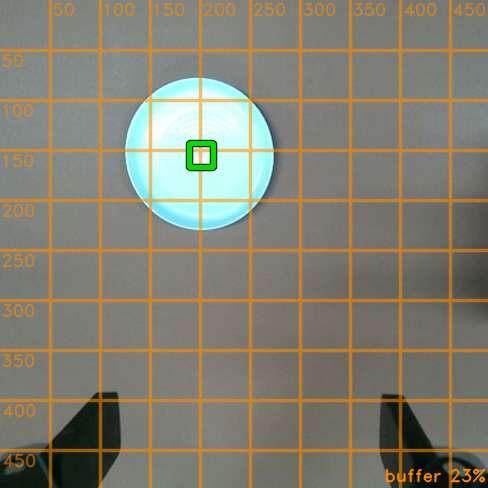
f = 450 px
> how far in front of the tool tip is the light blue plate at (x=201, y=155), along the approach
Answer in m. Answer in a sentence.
Looking down the gripper's axis, the fingertips are behind the light blue plate at (x=201, y=155) by 0.410 m.
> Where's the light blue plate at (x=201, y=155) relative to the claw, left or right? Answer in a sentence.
To grasp the light blue plate at (x=201, y=155), the jaws have to slide left.
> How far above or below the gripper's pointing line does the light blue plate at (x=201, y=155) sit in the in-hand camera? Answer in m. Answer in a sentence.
In the gripper's frame, the light blue plate at (x=201, y=155) sits relative to its pointing line, up or down, at 0.148 m up.
